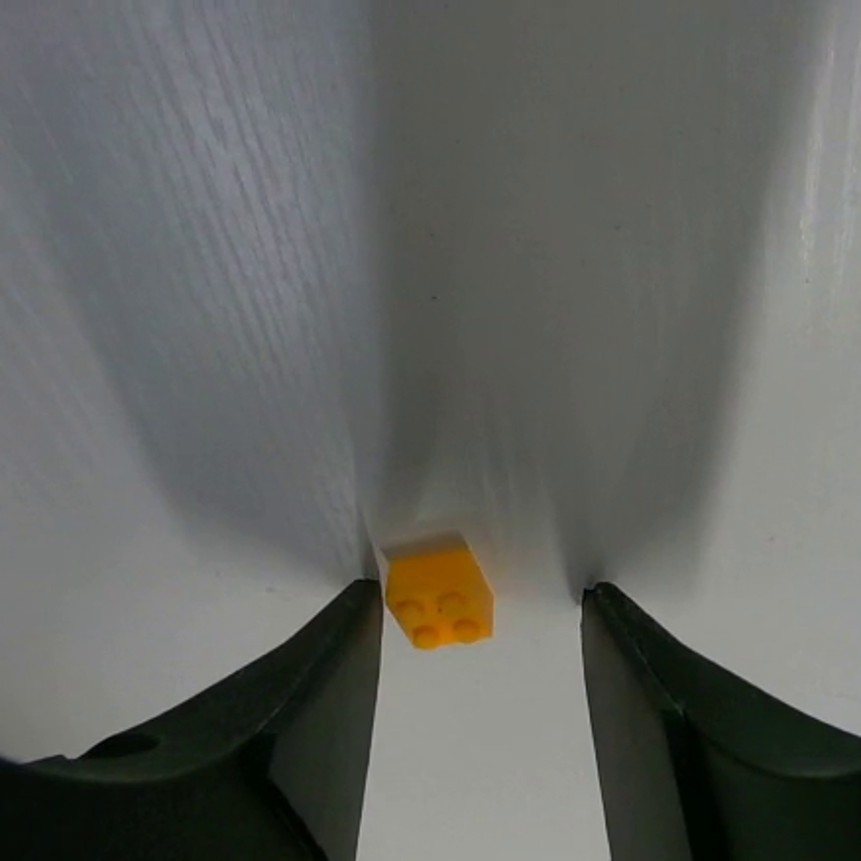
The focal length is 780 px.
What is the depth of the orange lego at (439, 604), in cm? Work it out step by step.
Real size ≈ 1.9 cm
Opposite edges: (433, 545), (444, 643)
Size in pixels = sqrt((444 - 433)^2 + (643 - 545)^2) = 99 px
Depth = focal length * real size / size in pixels = 780 * 1.9 / 99 = 15.0 cm
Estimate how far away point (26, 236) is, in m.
0.100
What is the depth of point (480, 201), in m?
0.096
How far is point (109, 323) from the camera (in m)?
0.109
